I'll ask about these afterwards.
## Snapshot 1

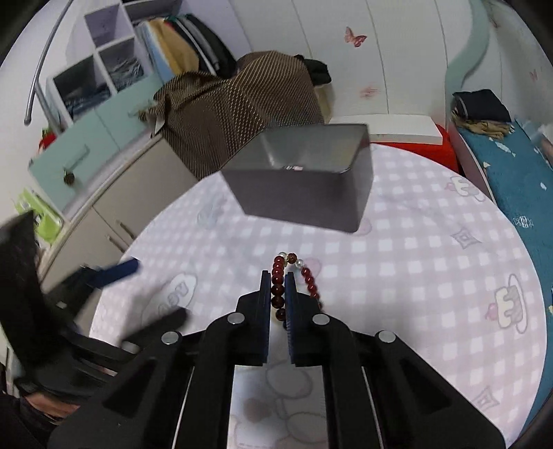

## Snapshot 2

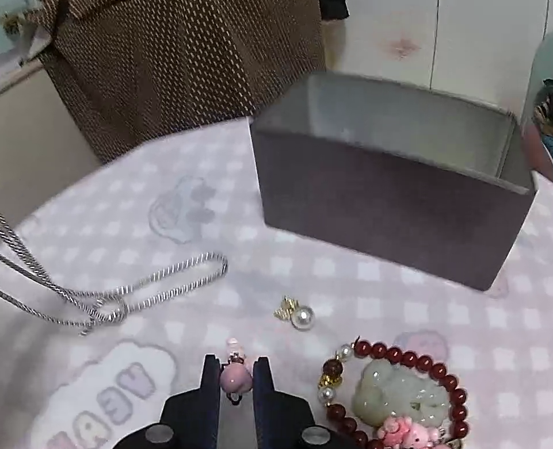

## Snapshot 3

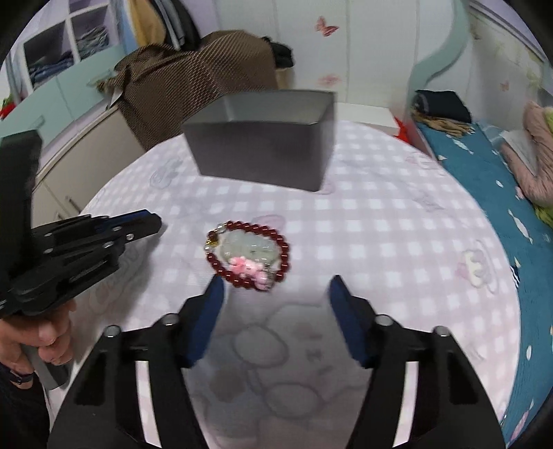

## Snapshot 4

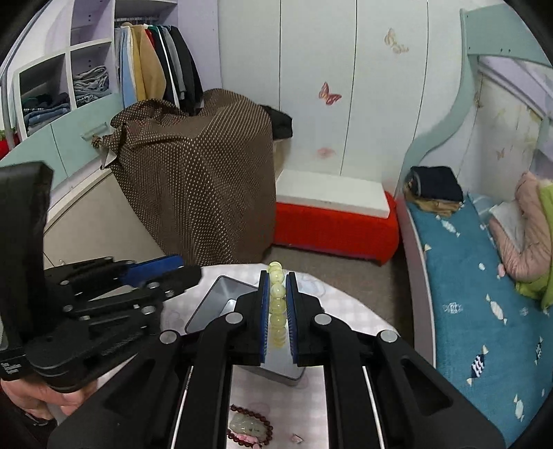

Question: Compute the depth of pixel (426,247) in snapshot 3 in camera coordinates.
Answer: 14.1 cm

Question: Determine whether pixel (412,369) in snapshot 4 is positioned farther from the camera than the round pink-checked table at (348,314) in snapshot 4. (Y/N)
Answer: N

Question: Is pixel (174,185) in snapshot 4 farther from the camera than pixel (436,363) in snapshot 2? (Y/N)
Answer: Y

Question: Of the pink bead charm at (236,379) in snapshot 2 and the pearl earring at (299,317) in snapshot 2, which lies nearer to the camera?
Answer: the pink bead charm

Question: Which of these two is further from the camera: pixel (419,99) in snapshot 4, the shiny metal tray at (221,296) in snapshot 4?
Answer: pixel (419,99) in snapshot 4

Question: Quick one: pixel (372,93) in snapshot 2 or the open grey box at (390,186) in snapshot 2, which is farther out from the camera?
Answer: pixel (372,93) in snapshot 2

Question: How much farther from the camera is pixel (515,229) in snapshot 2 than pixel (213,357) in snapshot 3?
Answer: 2.6 cm

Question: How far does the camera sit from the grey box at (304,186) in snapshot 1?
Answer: 17.7 cm

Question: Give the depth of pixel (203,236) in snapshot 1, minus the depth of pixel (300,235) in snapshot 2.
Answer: 5.3 cm

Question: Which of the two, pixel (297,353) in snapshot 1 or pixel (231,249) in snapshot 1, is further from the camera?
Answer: pixel (231,249) in snapshot 1

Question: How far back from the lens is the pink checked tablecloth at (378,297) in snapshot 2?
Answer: 17.6 cm

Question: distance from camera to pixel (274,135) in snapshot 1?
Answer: 26.0 cm

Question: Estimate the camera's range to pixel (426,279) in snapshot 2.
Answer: 18.1 cm

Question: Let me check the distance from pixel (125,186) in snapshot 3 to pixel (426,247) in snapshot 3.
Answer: 37.2 cm

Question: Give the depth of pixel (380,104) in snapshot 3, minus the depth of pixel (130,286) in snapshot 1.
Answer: 79.7 cm

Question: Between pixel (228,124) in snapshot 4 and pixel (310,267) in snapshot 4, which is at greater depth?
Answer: pixel (310,267) in snapshot 4

